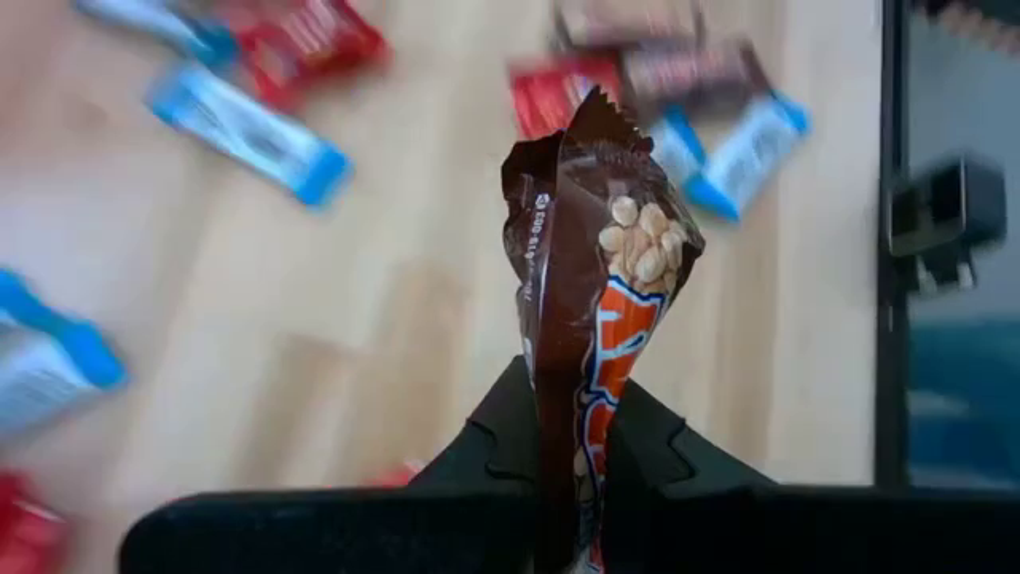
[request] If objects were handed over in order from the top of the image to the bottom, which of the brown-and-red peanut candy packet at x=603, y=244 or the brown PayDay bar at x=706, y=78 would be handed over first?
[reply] The brown PayDay bar.
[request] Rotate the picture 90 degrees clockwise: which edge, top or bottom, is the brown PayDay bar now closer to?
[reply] Bottom.
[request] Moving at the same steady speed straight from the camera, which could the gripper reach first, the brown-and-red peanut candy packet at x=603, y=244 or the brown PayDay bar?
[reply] The brown-and-red peanut candy packet.
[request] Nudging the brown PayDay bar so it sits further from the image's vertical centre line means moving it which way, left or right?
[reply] Right.
